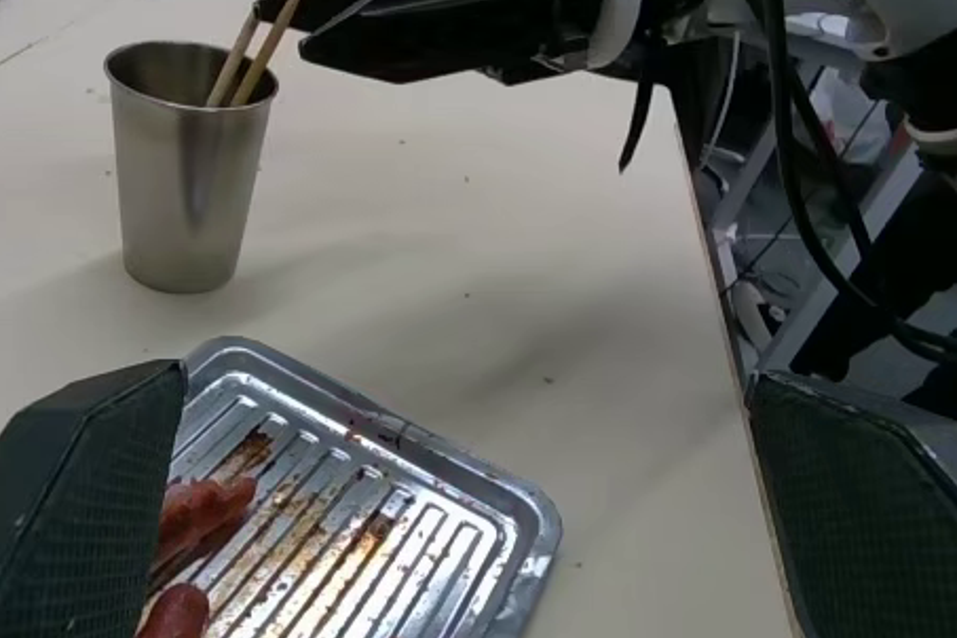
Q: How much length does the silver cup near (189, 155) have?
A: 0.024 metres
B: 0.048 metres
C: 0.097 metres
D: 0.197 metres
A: C
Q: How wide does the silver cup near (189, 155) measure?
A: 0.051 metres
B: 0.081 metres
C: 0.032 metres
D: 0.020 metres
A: A
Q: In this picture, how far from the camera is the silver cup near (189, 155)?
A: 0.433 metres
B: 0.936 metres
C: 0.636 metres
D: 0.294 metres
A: D
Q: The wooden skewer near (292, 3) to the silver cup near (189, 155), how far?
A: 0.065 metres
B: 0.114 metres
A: A
